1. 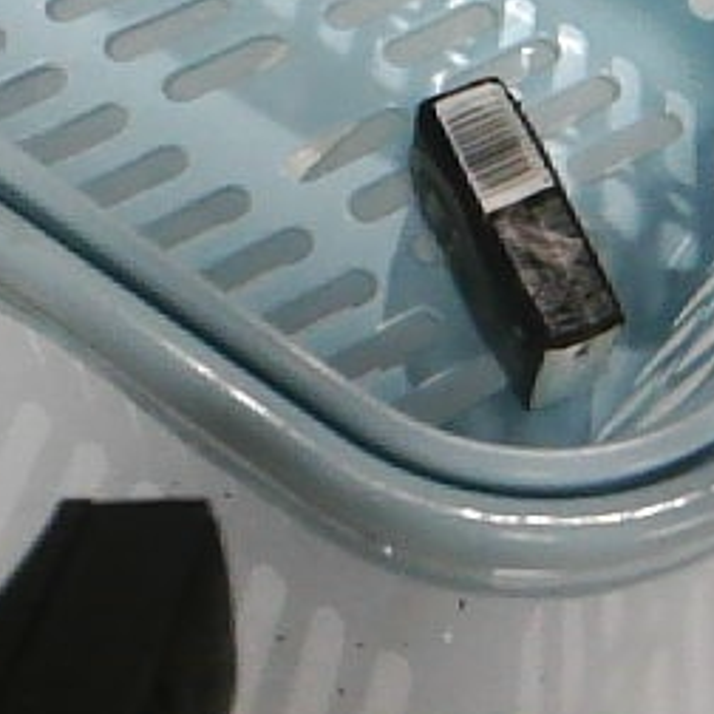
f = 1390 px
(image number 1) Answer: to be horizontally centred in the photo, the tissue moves left.
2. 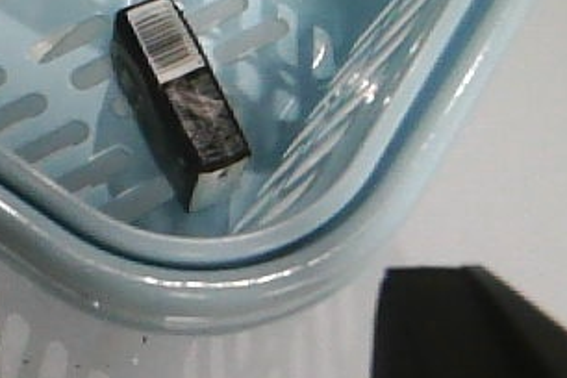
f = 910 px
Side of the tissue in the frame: left.
